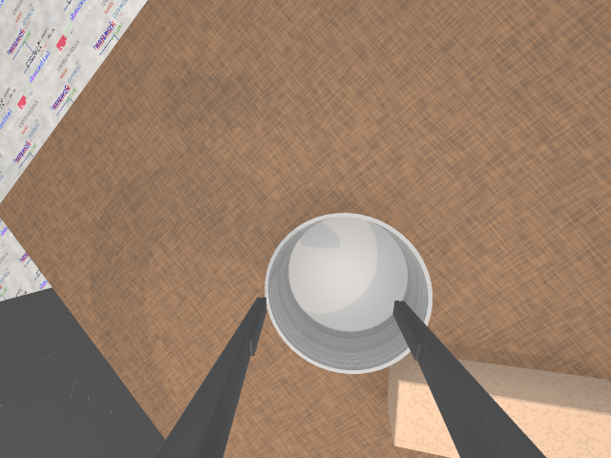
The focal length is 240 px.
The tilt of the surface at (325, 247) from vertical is 90 deg.
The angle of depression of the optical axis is 78 deg.
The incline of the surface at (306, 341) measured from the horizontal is 89 deg.
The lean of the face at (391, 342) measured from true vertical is 2 deg.
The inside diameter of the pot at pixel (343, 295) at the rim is 9.6 cm.
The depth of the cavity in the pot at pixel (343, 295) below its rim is 4.4 cm.
